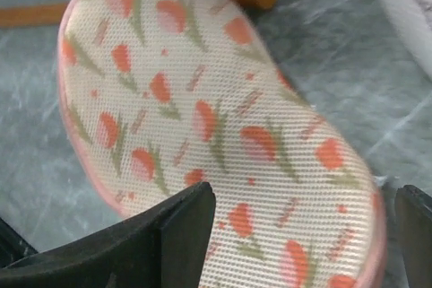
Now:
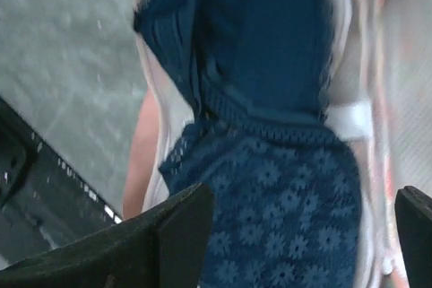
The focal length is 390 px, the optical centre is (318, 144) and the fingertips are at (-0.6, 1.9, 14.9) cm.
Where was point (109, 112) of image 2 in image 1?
[78, 207]
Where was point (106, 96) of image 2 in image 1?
[75, 194]
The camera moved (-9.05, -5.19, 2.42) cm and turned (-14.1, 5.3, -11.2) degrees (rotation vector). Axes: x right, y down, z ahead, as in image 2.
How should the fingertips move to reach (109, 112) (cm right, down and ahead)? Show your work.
Match in image 1: (78, 207)
Lens distortion: small
Without the rotation = (78, 207) rotated by (14.1, -5.3, 11.2) degrees = (25, 57)
Disparity in x = 25 − 109 = -84 px
Pixels from centre = 25 − 318 = -293 px
Depth = (focal length × move right − pixels from centre × move ahead) / disparity = (390 × (-9.05) − (-293) × 2.42) / (-84) = (-3529.5 − (-709.06)) / (-84) = -2820.44 / (-84) = 33.6 cm
Right of the camera ≈ -18.2 cm
Down from the camera ≈ -2.8 cm
From the fingertips = (right, down, depth) − fingertips = (-18.2, -2.8, 33.6) − (-0.6, 1.9, 14.9) = (-17.6, -4.7, 18.7) cm
Would closing now pinch that exact spot? no
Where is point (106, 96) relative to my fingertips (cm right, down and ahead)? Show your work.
Match in image 1: (75, 194)
Lens distortion: small
Without the rotation = (75, 194) rotated by (14.1, -5.3, 11.2) degrees = (22, 42)
Disparity in x = 22 − 106 = -84 px
Pixels from centre = 22 − 318 = -296 px
Depth = (focal length × move right − pixels from centre × move ahead) / disparity = (390 × (-9.05) − (-296) × 2.42) / (-84) = (-3529.5 − (-716.32)) / (-84) = -2813.18 / (-84) = 33.5 cm
Right of the camera ≈ -18.4 cm
Down from the camera ≈ -4.1 cm
From the fingertips = (right, down, depth) − fingertips = (-18.4, -4.1, 33.5) − (-0.6, 1.9, 14.9) = (-17.8, -6.0, 18.6) cm
Would closing now pinch that exact spot? no
